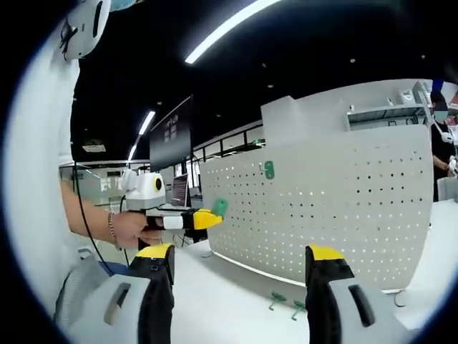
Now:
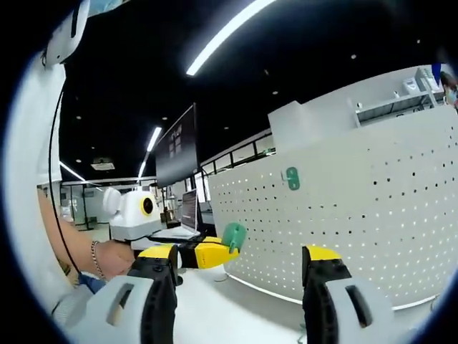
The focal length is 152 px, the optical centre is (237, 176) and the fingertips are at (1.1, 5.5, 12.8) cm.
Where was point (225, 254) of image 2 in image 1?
[213, 219]
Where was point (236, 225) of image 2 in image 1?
[221, 200]
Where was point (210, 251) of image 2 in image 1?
[203, 217]
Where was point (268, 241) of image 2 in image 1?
[247, 221]
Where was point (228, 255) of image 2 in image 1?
[215, 219]
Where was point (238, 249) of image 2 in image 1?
[222, 217]
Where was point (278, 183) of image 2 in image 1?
[257, 172]
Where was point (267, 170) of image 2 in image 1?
[250, 161]
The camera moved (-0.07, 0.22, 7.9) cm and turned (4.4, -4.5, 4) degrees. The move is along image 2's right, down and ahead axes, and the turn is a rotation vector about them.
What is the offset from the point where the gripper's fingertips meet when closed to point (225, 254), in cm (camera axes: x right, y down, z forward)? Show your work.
Match in image 1: (213, 219)
Lens distortion: too large to triangulate
Depth by eye: about 15.3 cm
Right of the camera: about -1.3 cm
Down from the camera: about 8.7 cm
Offset = (right, down, depth) - fingertips = (-1.3, 8.7, 15.3) - (1.1, 5.5, 12.8) = (-2.4, 3.2, 2.5) cm
If I closed now, would that point be between the fingertips? no
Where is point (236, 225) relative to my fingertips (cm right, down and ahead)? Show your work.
Match in image 1: (221, 200)
Lens distortion: too large to triangulate
Depth by eye: about 17.2 cm
Right of the camera: about -0.1 cm
Down from the camera: about 5.8 cm
Offset = (right, down, depth) - fingertips = (-0.1, 5.8, 17.2) - (1.1, 5.5, 12.8) = (-1.2, 0.3, 4.4) cm
If I closed now, would that point be between the fingertips? no
